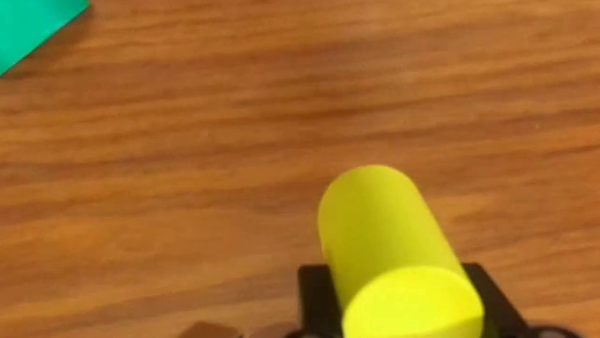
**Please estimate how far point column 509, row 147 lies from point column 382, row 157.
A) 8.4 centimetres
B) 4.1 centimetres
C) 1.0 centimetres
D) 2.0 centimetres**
B

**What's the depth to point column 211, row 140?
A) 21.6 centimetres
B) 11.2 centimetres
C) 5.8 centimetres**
A

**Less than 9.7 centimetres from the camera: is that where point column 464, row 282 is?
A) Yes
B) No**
B

